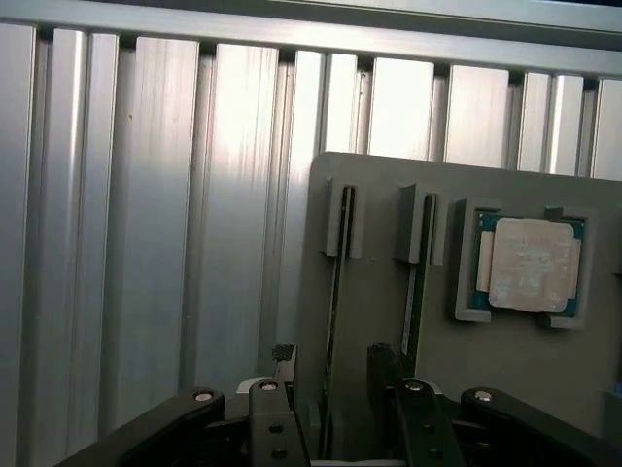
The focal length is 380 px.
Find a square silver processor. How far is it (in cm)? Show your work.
Position in the image: (528, 271)
Edges: (479, 260), (577, 270)
Apparent span = √((577 - 479)² + (270 - 260)²) = 99 px
True span ≈ 4.8 cm
Distance from the camera = focal length · true span / apparent span = 380 · 4.8 / 99 = 18.4 cm
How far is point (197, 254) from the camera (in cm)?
19.5
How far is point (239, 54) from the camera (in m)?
0.19
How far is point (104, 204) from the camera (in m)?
0.19
